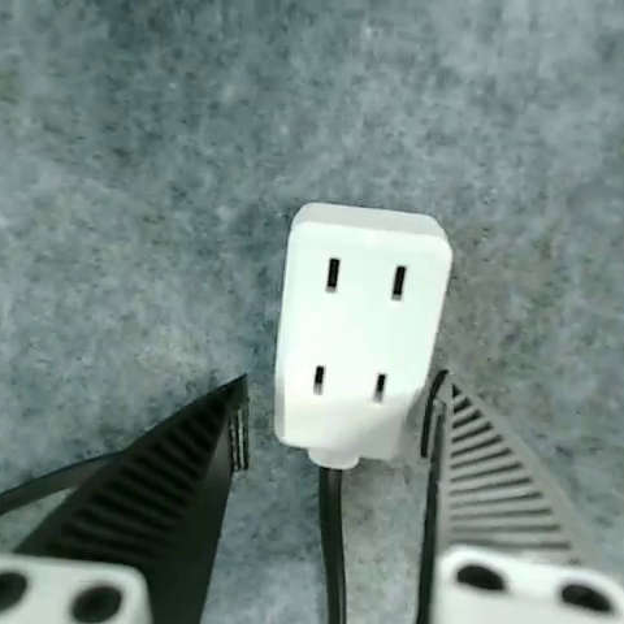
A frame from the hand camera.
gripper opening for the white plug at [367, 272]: 0.029 m
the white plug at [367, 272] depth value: 0.106 m
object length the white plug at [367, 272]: 0.053 m
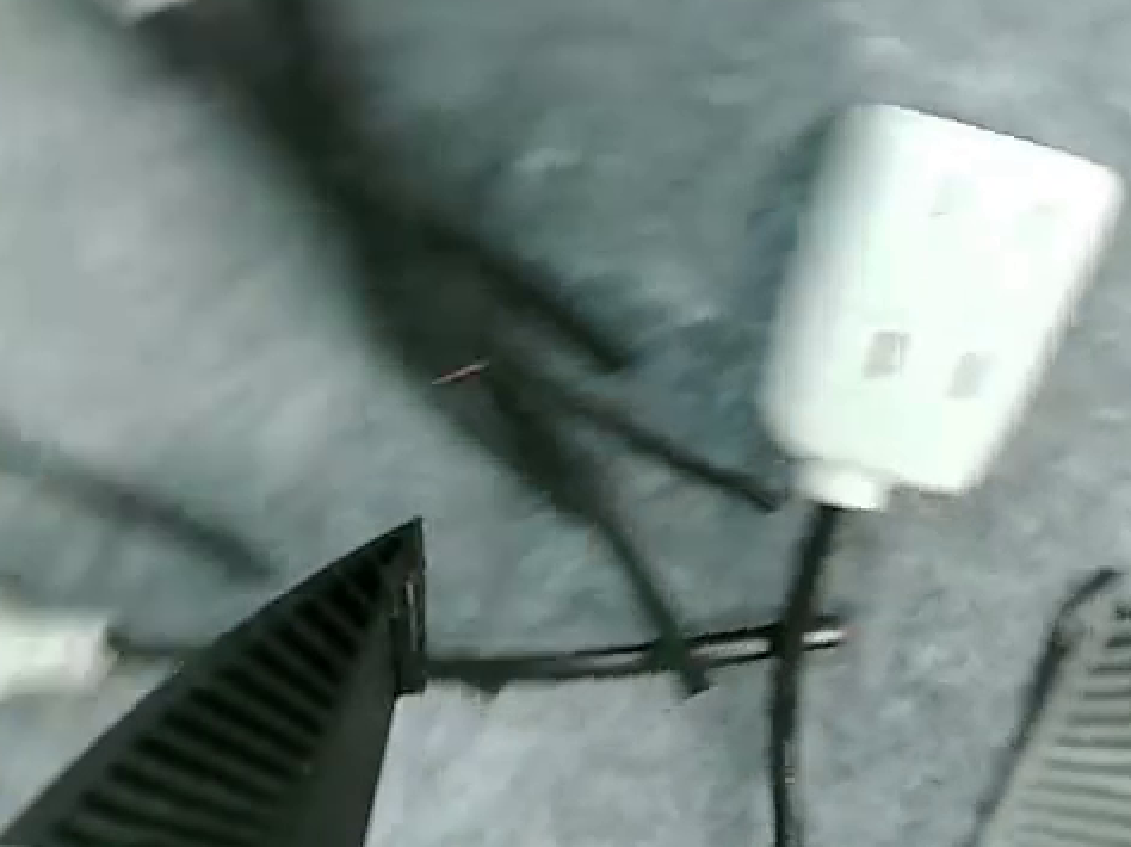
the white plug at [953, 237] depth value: 0.141 m
